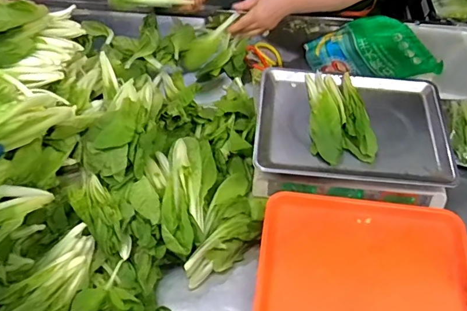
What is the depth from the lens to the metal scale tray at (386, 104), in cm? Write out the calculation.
Edges: (257, 118), (447, 135)
Physical size parallel to the image plane ~ 34.8 cm
Size in pixels = sqrt((447 - 257)**2 + (135 - 118)**2) = 191 px
Focal length ~ 400 px
Distance from the camera = focal length * physical size / size in pixels = 400 * 34.8 / 191 = 72.9 cm
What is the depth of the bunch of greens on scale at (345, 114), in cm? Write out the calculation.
Edges: (332, 75), (332, 165)
Physical size parallel to the image plane ~ 16.4 cm
Size in pixels = 165 - 75 = 90 px
Distance from the camera = focal length * physical size / size in pixels = 400 * 16.4 / 90 = 72.9 cm
